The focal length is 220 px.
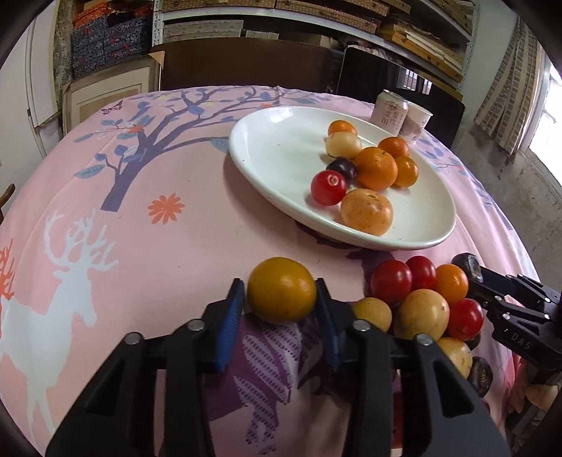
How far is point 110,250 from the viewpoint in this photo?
12.8cm

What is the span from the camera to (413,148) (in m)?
0.352

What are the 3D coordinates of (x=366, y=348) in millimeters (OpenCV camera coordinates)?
(31, 41, 64)

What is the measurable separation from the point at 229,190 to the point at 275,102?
0.278 metres

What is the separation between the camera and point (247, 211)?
17.1cm

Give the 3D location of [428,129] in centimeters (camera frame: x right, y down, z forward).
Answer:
(95.6, -64.4, 100.8)

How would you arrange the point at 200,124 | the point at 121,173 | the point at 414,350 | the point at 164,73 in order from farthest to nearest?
1. the point at 164,73
2. the point at 200,124
3. the point at 121,173
4. the point at 414,350

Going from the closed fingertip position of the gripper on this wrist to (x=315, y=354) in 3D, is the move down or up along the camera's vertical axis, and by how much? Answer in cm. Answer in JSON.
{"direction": "down", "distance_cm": 3.6}

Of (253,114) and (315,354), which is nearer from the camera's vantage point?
(315,354)

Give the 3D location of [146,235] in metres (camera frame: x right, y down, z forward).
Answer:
(-0.099, 0.003, 0.143)

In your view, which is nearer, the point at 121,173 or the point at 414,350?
the point at 414,350

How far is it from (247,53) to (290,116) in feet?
2.783

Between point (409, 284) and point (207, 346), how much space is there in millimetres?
124

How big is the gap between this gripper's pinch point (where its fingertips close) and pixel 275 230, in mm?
49

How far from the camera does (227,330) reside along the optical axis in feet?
0.266

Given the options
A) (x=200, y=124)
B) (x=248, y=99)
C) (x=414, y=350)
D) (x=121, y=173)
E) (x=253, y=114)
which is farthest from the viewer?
(x=248, y=99)

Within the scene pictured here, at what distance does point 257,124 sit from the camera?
22.9cm

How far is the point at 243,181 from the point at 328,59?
3.479ft

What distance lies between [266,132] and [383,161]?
13.6 centimetres

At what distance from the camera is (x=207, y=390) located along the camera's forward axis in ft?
0.289

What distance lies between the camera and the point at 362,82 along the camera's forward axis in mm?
831

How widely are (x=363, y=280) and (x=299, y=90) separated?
1.589ft

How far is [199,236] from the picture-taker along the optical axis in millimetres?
150

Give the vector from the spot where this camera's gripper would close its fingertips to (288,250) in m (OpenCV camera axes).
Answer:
(0.008, -0.021, 0.023)

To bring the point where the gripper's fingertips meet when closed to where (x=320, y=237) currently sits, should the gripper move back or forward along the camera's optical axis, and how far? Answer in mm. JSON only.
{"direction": "forward", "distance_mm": 35}

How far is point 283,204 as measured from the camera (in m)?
0.134

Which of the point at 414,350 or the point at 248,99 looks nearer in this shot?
the point at 414,350
